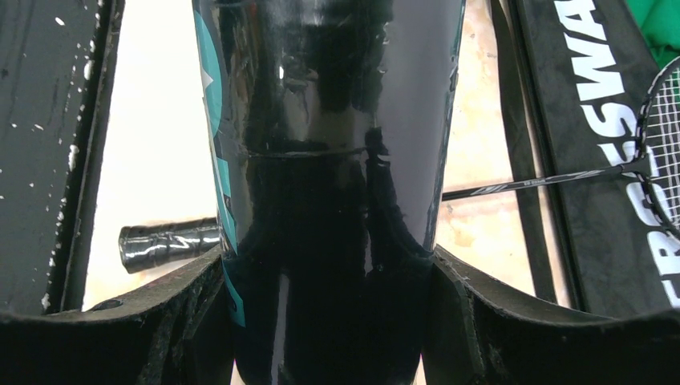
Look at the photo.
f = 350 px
Would moving the racket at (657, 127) leftward in the camera view bring it horizontally closer to the black tube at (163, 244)?
yes
Along the camera's left-right direction, which way would the black tube have to move to get closer to the racket: left or right?
right
If the gripper traveled in a straight line from the camera to each object, which trip would be shorter, the black tube or the racket?
the black tube
To make the black tube as far from the camera as the racket, which way would the black tube need to move, away from the camera or toward the camera?
away from the camera
